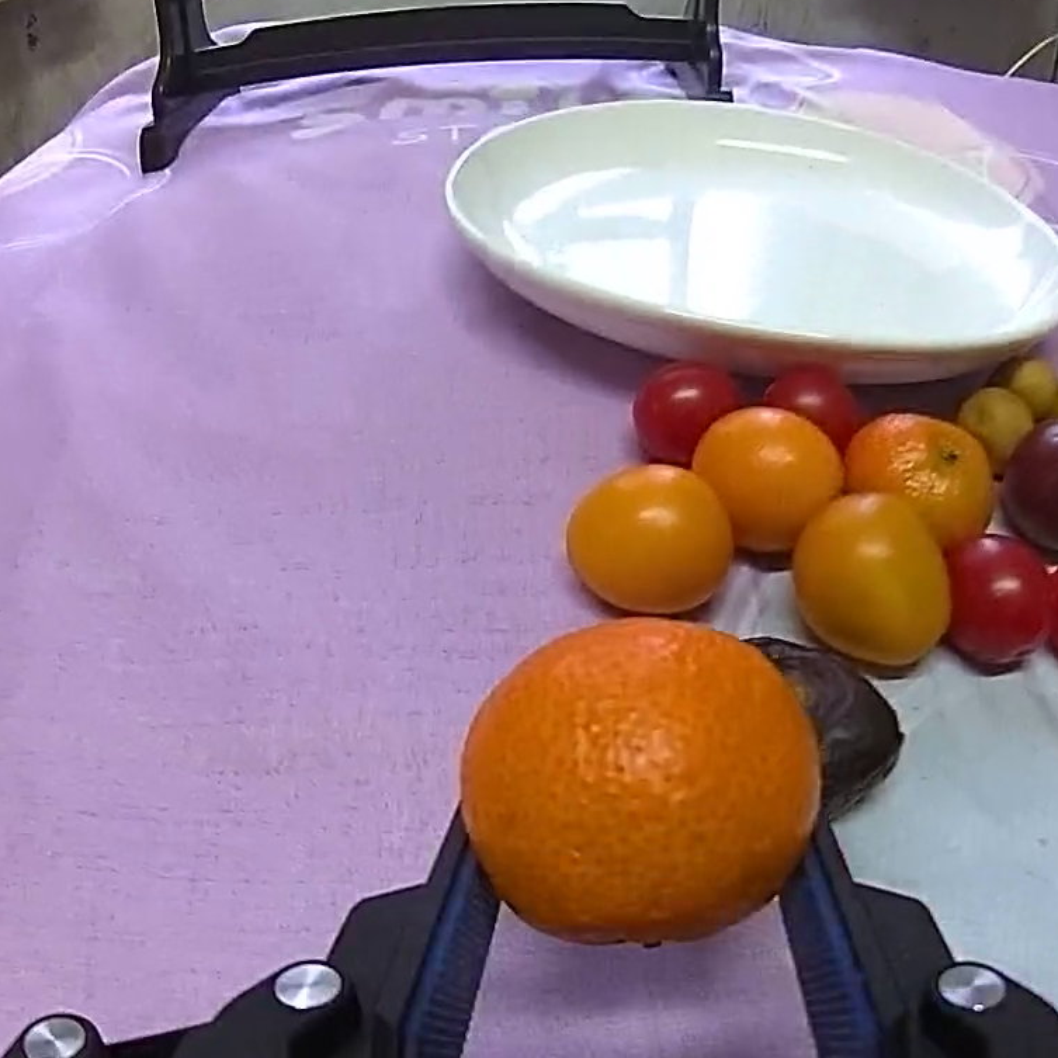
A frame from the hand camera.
How far are the white plate near (684, 228) and the tangerine near (645, 767) from each other? Answer in centimetres. A rough figure will do. Use a full sentence.
Taking depth into account, the white plate near (684, 228) and the tangerine near (645, 767) are 31 centimetres apart.
How wide is the tangerine near (645, 767) from the gripper's point of view? Answer in centimetres. A rough figure will do. Use a full sentence.
In reality, the tangerine near (645, 767) is 4 centimetres wide.
